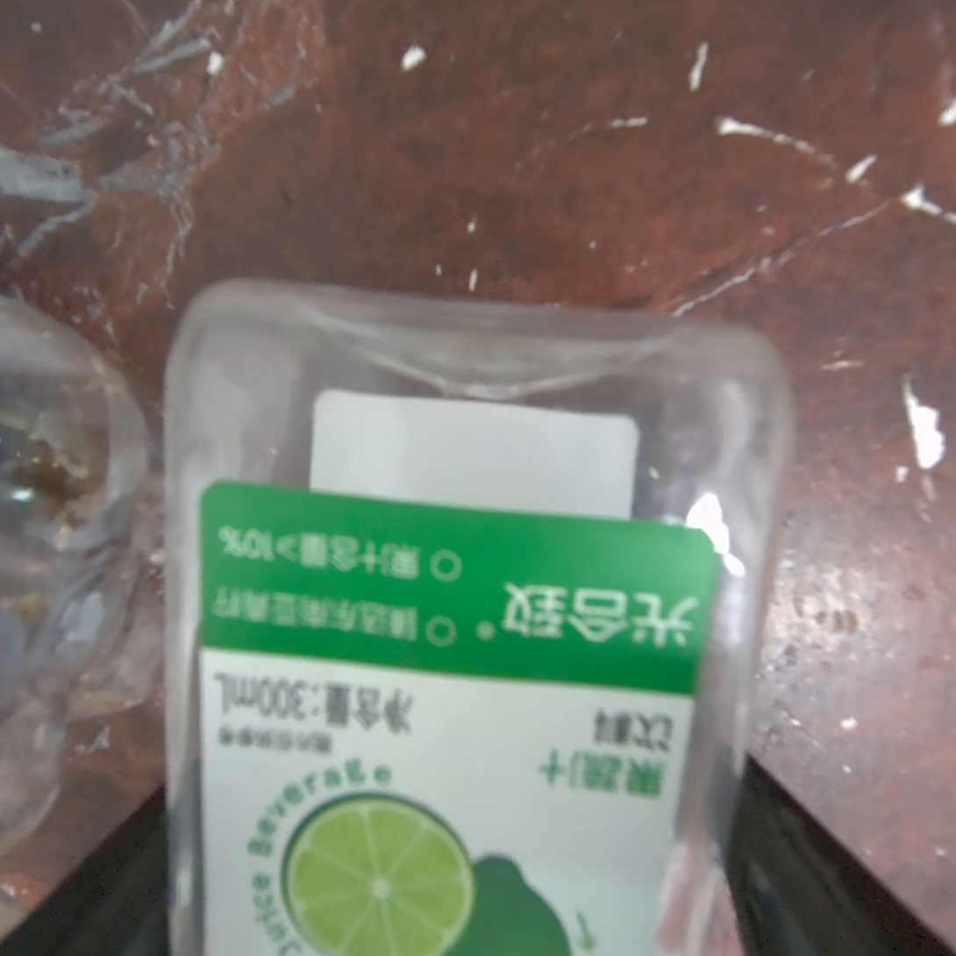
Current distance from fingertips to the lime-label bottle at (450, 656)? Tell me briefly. About 4.8 centimeters straight-line.
